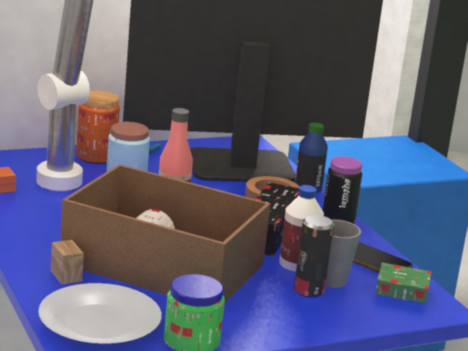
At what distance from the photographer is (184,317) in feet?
5.80

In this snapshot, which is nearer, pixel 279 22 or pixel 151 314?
pixel 151 314

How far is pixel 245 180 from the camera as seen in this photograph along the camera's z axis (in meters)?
2.46

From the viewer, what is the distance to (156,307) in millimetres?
1884

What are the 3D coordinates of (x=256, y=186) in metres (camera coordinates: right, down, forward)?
(0.045, 0.023, 2.408)

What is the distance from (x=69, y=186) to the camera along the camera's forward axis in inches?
91.36

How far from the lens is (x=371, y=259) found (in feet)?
7.07

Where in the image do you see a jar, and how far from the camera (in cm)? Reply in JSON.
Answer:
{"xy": [194, 314], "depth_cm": 176.4}

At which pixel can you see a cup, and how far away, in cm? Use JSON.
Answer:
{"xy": [341, 252], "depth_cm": 202.0}

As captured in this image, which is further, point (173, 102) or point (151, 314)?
point (173, 102)

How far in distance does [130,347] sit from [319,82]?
0.89 metres

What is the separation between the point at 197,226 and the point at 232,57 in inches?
18.00

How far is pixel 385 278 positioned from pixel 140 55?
0.72m

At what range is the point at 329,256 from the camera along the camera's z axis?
199.7 centimetres

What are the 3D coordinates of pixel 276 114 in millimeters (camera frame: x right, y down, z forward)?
(89, -129, 2499)

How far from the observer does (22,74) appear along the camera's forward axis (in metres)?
2.45

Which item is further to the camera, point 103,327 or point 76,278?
point 76,278

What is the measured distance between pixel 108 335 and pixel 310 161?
0.74 metres

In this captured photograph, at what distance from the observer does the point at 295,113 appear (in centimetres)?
250.5
